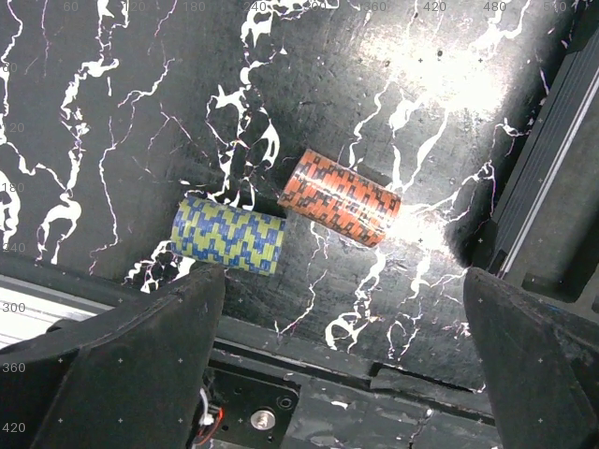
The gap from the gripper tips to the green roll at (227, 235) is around 12.3 centimetres.
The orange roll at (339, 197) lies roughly 10.0 centimetres from the fingertips.
